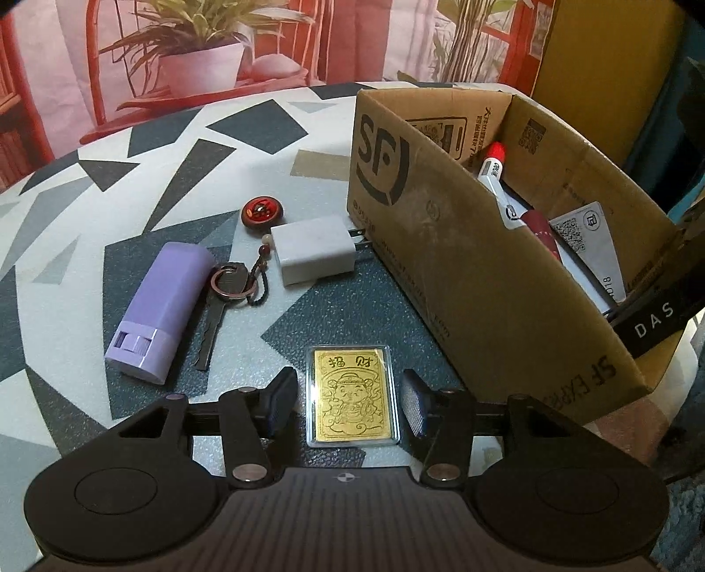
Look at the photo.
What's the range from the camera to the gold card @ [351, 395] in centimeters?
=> 15.0
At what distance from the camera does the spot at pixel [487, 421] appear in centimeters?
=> 8.7
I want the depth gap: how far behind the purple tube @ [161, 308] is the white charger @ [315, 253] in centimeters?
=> 2.9
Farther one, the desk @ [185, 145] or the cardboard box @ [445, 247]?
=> desk
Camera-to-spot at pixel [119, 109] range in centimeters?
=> 38.5
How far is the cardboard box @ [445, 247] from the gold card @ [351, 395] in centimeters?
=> 8.1
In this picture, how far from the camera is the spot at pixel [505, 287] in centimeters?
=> 11.5
